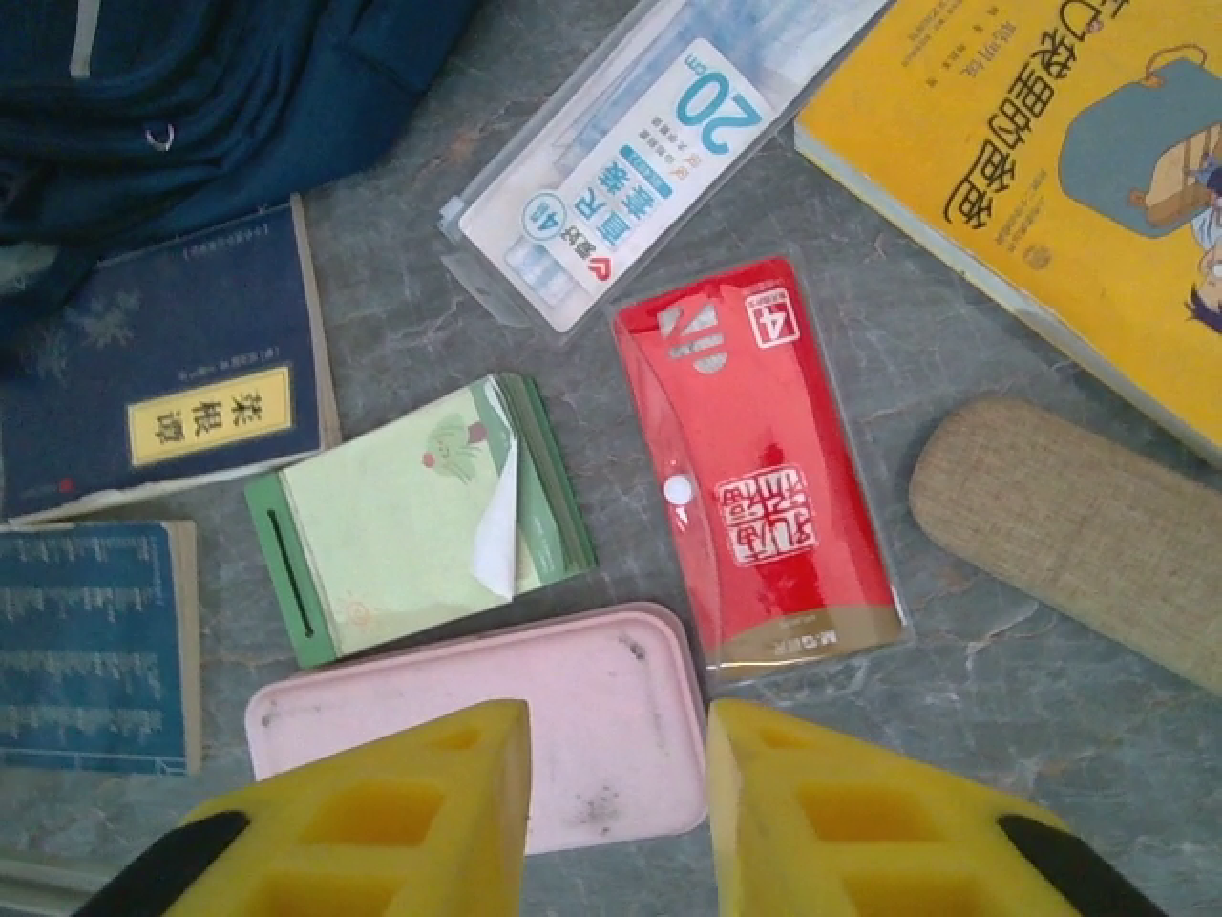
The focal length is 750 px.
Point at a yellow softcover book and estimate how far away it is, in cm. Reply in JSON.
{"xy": [1037, 138], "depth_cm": 27.5}
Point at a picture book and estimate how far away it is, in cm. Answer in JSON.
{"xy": [100, 606], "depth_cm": 37.0}
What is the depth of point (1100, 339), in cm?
26.5
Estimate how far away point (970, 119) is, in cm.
27.9
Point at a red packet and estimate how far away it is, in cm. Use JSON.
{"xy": [732, 390], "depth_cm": 30.8}
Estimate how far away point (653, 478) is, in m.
0.322
